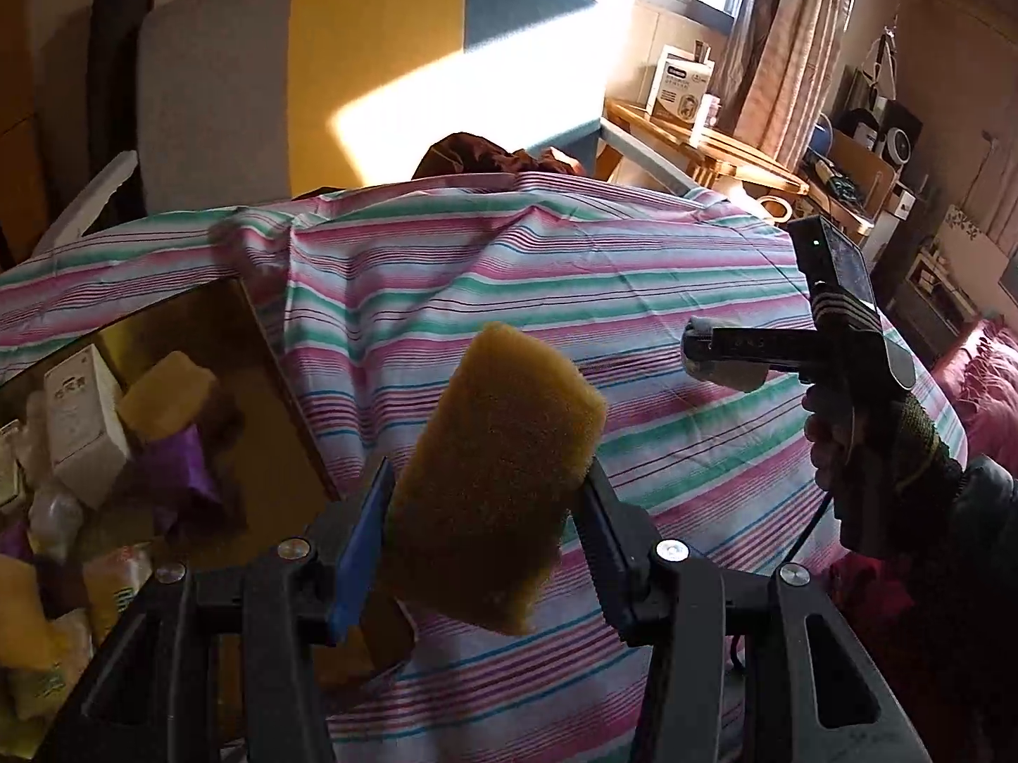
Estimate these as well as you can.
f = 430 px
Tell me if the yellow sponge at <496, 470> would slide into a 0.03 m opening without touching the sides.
no
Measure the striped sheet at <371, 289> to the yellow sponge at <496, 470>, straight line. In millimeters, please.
around 296 mm
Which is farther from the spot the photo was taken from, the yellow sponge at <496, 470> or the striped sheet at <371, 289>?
the striped sheet
